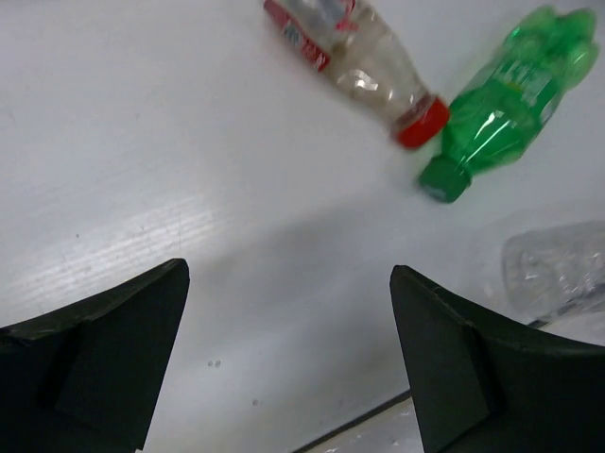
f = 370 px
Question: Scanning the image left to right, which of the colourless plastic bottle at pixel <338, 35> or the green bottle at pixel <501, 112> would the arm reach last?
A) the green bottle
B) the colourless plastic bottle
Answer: A) the green bottle

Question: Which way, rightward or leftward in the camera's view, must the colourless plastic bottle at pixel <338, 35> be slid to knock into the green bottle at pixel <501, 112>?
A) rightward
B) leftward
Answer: A) rightward

